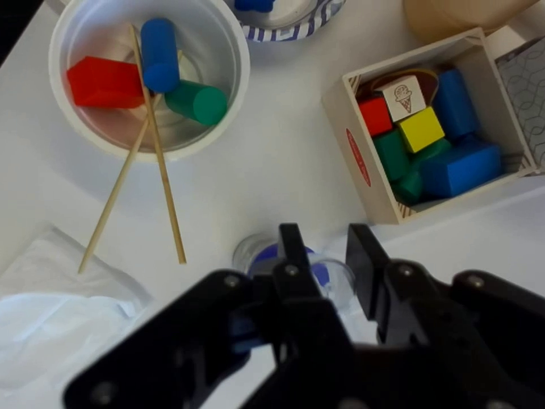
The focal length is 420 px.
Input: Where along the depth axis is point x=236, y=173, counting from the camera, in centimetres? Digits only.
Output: 39.0
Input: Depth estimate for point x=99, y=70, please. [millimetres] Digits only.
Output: 312
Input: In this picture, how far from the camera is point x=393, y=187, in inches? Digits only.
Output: 15.4
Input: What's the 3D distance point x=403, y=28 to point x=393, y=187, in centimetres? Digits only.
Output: 16.2
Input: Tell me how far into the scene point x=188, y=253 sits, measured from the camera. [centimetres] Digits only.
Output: 38.0
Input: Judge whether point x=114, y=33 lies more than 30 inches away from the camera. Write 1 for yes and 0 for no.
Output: 0
